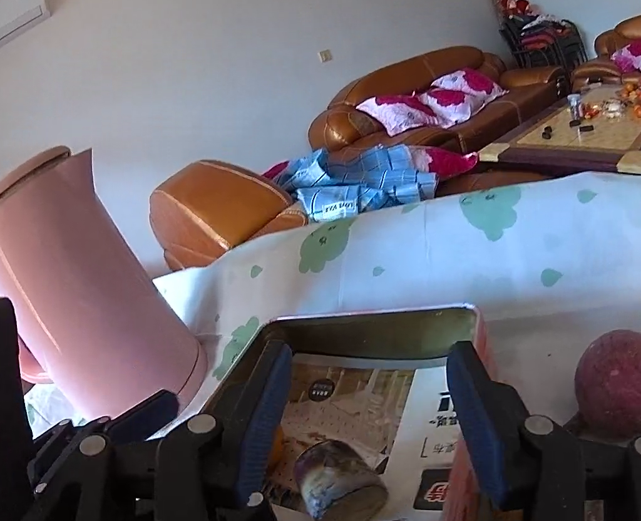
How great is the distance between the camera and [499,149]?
55.44 inches

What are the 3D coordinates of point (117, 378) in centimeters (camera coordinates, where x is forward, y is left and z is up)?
(26.4, 16.3, -9.2)

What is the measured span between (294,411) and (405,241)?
0.465 ft

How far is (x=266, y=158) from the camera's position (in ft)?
8.311

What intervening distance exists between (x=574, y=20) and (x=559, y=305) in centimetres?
429.3

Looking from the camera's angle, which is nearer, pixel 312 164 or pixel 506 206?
pixel 506 206

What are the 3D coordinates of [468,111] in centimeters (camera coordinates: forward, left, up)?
(226.7, -95.7, 98.8)

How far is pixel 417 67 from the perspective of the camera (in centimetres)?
268.3

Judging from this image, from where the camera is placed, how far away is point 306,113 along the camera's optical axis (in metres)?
2.599

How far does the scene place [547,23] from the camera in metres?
2.710

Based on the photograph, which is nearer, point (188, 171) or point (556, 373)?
point (556, 373)

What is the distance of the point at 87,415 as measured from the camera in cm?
27.4

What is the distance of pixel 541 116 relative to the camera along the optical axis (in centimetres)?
159.3

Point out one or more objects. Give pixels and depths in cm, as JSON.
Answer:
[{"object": "purple round fruit", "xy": [623, 383], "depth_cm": 11.2}]

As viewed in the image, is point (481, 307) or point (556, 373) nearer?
point (556, 373)

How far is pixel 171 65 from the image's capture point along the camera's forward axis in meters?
2.081

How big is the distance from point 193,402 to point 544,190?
31.6 cm

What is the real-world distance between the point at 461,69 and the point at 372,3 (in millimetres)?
933
